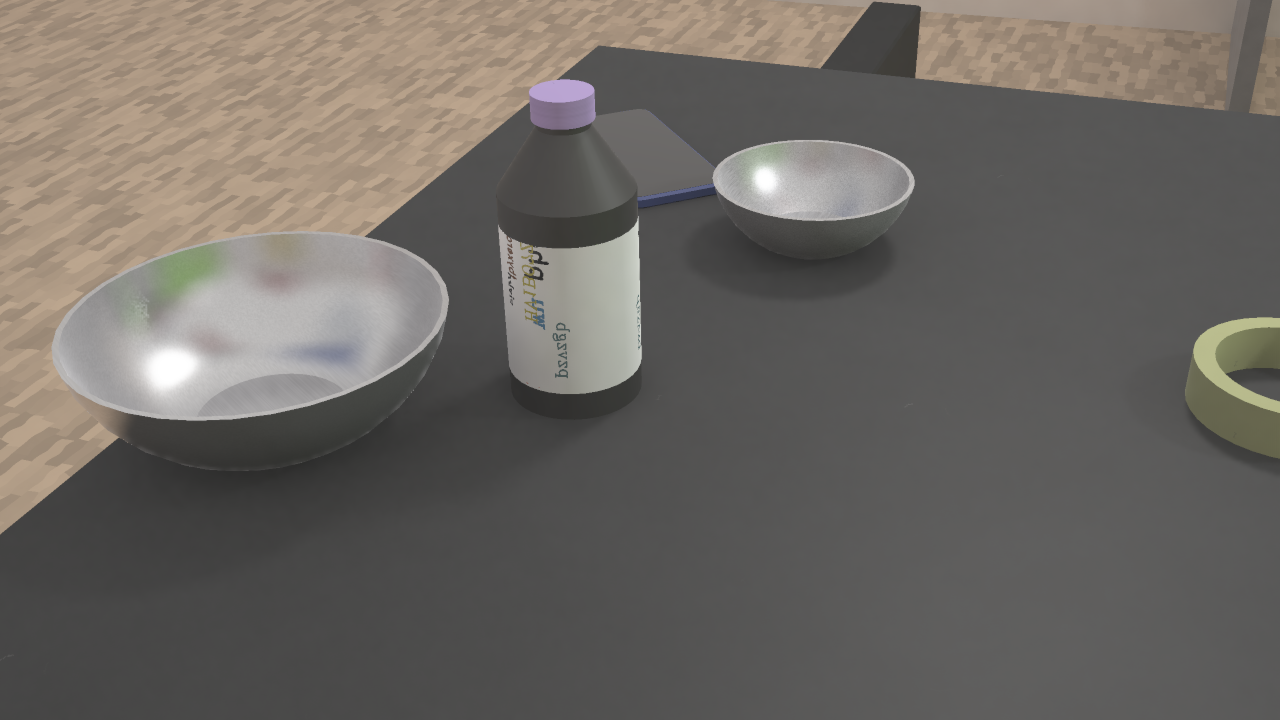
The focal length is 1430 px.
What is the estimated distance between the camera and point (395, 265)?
74.2cm

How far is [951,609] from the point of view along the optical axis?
580 mm

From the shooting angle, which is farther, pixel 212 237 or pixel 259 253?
pixel 212 237

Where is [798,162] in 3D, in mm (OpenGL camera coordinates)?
(100, 125, -905)

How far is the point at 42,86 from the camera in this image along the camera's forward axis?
2984 millimetres

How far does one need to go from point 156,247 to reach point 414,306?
1.723m

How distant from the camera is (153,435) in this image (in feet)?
2.021

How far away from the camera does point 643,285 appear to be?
2.716 ft

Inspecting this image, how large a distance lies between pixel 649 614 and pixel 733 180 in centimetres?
37.3

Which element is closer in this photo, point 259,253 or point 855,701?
point 855,701

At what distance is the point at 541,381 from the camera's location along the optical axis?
70.0 cm

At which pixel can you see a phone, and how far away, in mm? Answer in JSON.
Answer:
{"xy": [656, 158], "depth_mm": 968}

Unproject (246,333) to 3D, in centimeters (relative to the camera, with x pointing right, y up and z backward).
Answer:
(-20.8, 1.4, -75.5)

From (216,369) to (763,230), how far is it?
0.312 meters

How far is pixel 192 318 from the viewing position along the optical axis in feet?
2.448

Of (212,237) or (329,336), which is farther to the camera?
(212,237)

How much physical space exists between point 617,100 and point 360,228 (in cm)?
134.6

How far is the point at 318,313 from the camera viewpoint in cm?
76.0

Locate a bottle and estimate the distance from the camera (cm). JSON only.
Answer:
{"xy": [570, 262], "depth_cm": 66.3}
